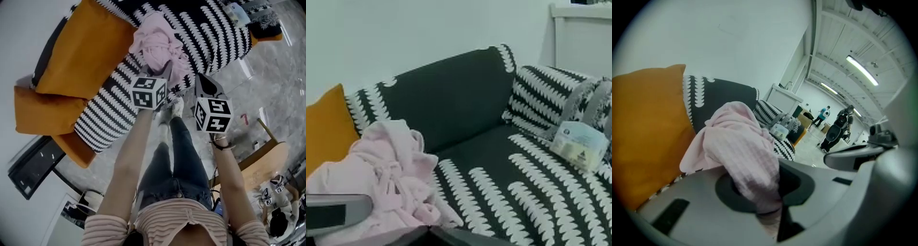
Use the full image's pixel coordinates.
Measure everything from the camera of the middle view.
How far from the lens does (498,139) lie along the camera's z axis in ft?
1.90

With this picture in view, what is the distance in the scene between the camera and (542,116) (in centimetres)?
59.4

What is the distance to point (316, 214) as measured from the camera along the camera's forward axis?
0.10 meters

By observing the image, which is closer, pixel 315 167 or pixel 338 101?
pixel 315 167

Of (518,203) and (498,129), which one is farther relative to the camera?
(498,129)

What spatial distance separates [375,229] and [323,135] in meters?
0.32

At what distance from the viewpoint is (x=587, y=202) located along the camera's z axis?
315mm

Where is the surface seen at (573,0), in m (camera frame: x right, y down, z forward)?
(0.832, -0.872, 1.027)

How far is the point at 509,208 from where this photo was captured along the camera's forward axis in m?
0.34

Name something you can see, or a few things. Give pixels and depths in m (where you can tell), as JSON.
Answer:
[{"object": "patterned pillow", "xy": [609, 107]}, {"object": "cloth", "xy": [384, 172], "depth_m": 0.182}, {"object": "small packet", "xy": [580, 147], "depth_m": 0.386}]

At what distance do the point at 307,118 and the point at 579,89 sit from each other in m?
0.72

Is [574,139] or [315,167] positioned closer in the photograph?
[315,167]

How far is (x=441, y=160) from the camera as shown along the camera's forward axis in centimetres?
54.6

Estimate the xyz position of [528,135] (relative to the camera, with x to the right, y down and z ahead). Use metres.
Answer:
(0.224, 0.038, 0.548)

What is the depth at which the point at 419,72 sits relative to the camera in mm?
542

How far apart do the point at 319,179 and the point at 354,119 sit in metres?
0.36

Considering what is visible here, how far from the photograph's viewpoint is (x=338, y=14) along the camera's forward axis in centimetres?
39.5

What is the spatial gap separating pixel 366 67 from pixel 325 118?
0.711ft
